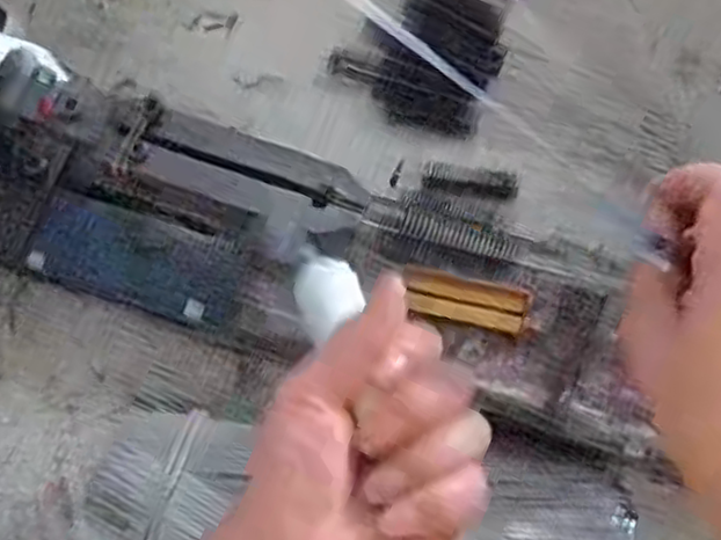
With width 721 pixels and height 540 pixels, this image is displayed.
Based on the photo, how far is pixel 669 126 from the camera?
0.54m

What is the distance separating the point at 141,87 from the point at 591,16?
311mm

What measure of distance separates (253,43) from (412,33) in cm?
10.8

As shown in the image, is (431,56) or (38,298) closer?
(38,298)

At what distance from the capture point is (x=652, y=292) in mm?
321

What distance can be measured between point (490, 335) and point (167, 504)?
19.5 cm

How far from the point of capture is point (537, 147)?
525mm

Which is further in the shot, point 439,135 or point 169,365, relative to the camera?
point 439,135

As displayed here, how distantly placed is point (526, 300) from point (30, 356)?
0.29 m

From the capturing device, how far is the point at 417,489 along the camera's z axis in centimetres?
28.7

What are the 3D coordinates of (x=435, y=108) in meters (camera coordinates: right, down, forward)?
(0.049, -0.107, 0.526)

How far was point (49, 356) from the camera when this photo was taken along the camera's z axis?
1.555 ft

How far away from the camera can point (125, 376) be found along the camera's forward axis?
0.47 m

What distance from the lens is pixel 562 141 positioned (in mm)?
529

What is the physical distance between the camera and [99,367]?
18.69 inches

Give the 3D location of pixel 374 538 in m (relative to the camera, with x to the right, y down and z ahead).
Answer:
(0.005, 0.096, 0.286)

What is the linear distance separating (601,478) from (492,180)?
0.622 feet

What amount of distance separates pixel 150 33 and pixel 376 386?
1.161ft

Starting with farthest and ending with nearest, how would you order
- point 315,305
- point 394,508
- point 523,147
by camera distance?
point 523,147
point 315,305
point 394,508

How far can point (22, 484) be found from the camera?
1.467 feet

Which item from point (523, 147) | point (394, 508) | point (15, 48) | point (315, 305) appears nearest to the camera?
point (394, 508)

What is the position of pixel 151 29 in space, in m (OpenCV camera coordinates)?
(-0.143, -0.165, 0.544)

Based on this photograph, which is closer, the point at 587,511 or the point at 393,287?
the point at 393,287
